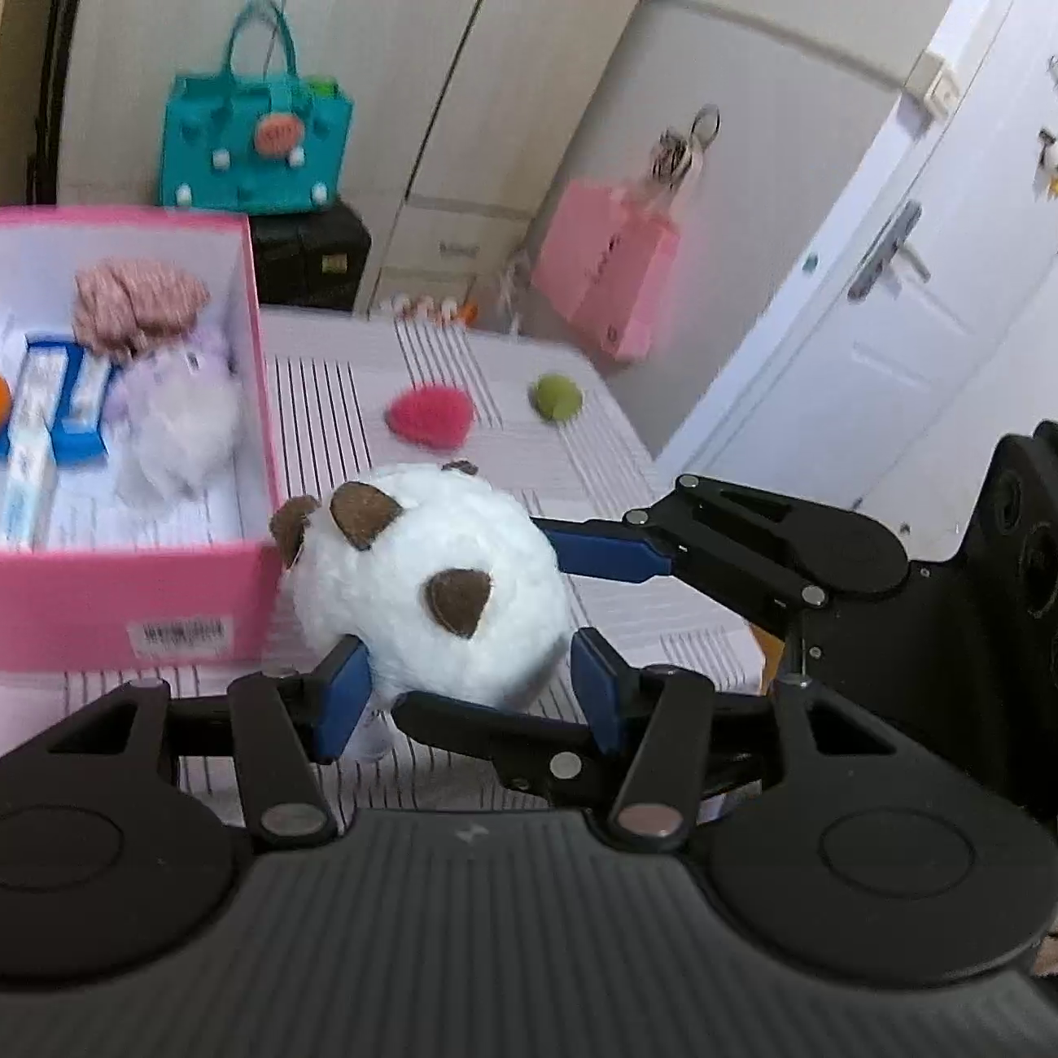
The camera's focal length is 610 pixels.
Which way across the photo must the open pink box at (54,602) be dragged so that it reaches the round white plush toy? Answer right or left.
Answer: right
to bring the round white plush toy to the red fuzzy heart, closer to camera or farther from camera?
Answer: farther
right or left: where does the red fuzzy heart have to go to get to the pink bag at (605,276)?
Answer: right
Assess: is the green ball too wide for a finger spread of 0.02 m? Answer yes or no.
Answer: yes
